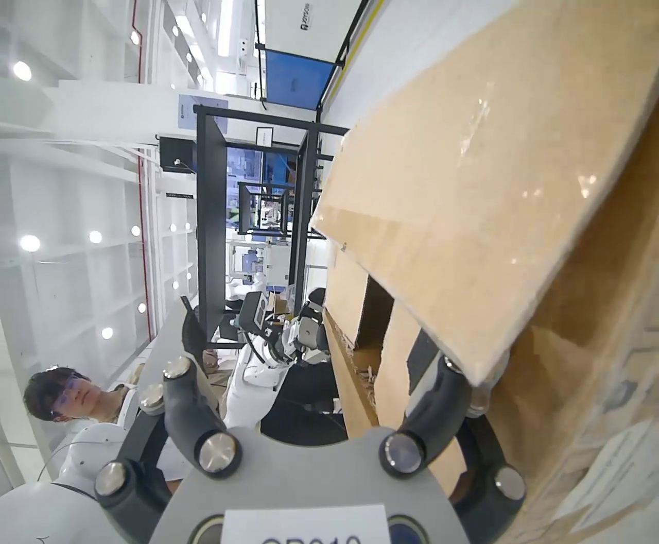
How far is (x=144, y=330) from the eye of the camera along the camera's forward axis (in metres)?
4.762

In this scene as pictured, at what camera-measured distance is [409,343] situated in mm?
152

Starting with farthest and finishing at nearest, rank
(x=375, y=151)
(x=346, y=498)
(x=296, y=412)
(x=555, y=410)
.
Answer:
(x=296, y=412)
(x=375, y=151)
(x=555, y=410)
(x=346, y=498)

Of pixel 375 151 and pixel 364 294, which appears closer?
pixel 375 151

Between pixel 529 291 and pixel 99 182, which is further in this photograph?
pixel 99 182

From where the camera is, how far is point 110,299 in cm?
406.4

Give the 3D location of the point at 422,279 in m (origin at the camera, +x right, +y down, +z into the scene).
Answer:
(0.039, 0.005, 0.096)

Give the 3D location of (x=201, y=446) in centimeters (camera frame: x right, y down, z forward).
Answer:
(-3.0, 4.4, 6.1)

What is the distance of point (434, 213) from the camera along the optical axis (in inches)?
3.99

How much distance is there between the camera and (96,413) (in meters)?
0.807

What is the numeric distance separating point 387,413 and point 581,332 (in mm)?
137

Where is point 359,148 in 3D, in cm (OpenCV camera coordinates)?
(3.6, -11.2, 23.1)

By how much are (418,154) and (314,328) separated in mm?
359

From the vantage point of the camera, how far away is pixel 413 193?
0.121 m

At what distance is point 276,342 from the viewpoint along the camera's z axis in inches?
17.85

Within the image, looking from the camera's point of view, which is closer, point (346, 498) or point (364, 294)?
point (346, 498)

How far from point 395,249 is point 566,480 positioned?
0.108m

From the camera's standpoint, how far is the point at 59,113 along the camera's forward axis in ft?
8.866

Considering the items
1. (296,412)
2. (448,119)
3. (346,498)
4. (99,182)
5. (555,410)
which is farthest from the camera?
(99,182)

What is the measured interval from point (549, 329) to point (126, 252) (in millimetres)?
5660

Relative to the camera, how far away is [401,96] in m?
0.166

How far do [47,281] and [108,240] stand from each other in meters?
1.213

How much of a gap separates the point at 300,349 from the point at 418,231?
35.8 centimetres
